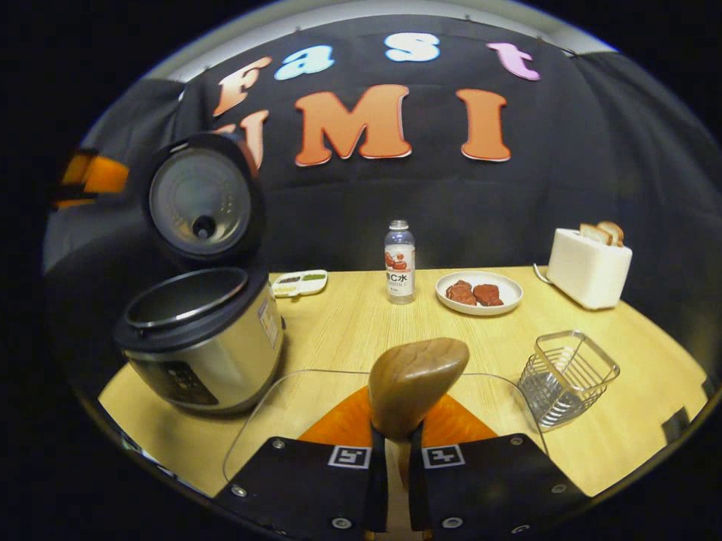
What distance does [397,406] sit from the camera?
0.243ft

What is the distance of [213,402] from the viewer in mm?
188

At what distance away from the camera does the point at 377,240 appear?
735mm

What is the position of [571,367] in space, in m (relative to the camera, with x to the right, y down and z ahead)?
(0.265, 0.145, 0.195)

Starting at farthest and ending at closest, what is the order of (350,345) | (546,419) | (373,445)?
(350,345) → (546,419) → (373,445)

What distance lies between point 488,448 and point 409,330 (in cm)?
37.4

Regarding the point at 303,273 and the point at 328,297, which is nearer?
the point at 328,297

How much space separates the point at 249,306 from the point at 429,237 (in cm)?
58.1

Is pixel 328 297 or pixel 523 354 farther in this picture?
pixel 328 297

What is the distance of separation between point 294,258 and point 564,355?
80.0 cm

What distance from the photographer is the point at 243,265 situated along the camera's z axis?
0.365 metres

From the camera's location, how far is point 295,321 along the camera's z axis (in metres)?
0.499

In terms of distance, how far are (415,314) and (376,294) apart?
0.469 ft

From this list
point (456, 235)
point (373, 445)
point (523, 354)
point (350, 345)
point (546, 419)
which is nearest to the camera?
point (373, 445)

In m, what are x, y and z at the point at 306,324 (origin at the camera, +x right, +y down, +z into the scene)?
(-0.117, 0.126, 0.486)

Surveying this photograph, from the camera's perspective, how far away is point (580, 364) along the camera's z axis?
7.49 inches

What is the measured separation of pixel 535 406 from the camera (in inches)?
6.57

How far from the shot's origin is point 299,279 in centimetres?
69.7

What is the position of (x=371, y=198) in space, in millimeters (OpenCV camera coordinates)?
(28, -241, 683)

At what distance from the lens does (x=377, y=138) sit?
0.596m

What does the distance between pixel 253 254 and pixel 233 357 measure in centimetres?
20.4

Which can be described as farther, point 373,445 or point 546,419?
point 546,419

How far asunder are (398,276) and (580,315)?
1.387 feet
